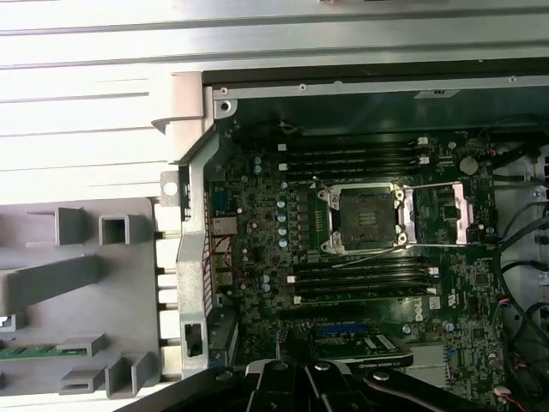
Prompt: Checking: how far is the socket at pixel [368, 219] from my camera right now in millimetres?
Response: The camera is separated from the socket at pixel [368, 219] by 363 millimeters.

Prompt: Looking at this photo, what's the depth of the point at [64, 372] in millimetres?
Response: The z-distance from the camera to the point at [64, 372] is 366 millimeters.

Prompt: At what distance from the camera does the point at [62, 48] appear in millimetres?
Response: The camera depth at the point at [62, 48] is 382 millimeters.

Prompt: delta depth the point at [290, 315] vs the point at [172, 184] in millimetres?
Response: The additional distance from the camera to the point at [290, 315], beyond the point at [172, 184], is 131 millimeters.

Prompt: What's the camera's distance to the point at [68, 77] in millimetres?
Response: The distance between the lens and the point at [68, 77] is 382 millimeters.

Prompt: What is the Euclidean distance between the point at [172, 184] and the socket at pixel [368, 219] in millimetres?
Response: The socket at pixel [368, 219] lies at a distance from the point at [172, 184] of about 218 millimeters.

